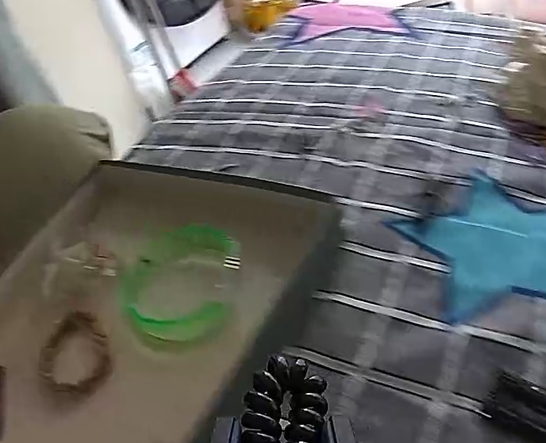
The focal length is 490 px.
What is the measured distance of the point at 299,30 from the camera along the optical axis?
58.6 cm

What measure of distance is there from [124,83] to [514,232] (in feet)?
4.076

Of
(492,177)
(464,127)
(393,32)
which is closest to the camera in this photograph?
(492,177)

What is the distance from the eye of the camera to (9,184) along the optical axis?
0.602 metres

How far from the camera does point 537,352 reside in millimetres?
216

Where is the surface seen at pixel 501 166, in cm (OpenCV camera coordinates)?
(16.3, -4.5, 32.5)

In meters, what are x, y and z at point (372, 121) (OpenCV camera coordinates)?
(0.081, -0.084, 0.393)

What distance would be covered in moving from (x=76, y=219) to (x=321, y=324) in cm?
21.6

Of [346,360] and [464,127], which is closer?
[346,360]

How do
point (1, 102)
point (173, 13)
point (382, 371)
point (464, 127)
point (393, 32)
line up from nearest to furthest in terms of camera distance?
1. point (382, 371)
2. point (464, 127)
3. point (393, 32)
4. point (1, 102)
5. point (173, 13)

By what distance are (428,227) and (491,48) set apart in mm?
295

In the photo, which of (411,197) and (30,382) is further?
(411,197)

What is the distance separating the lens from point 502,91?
1.200 feet

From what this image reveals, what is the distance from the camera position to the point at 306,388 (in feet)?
0.415

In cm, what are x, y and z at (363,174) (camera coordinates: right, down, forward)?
(6.4, -3.4, 34.5)

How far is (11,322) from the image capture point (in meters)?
0.312

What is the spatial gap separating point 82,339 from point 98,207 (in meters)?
0.128

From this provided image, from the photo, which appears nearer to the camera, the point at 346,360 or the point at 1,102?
the point at 346,360

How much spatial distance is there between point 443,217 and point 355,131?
0.119 m

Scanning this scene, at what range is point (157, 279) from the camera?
307 millimetres

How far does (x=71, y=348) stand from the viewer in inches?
10.99

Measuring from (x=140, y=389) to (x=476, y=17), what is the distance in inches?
22.34

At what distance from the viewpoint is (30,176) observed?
1.974ft
